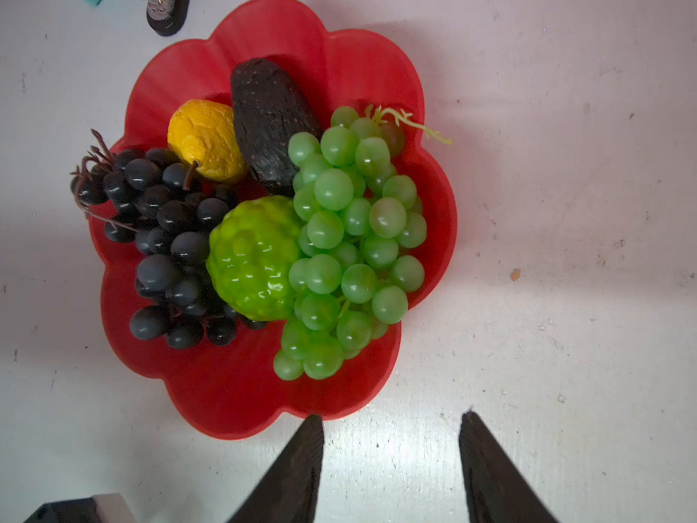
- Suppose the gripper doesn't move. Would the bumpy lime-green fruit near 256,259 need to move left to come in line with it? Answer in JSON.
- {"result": false}
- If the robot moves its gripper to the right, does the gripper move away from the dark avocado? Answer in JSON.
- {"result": true}
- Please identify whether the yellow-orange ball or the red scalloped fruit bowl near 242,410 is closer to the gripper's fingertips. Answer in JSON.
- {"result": "red scalloped fruit bowl"}
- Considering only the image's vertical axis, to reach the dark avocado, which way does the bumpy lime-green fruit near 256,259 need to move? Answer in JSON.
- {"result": "up"}
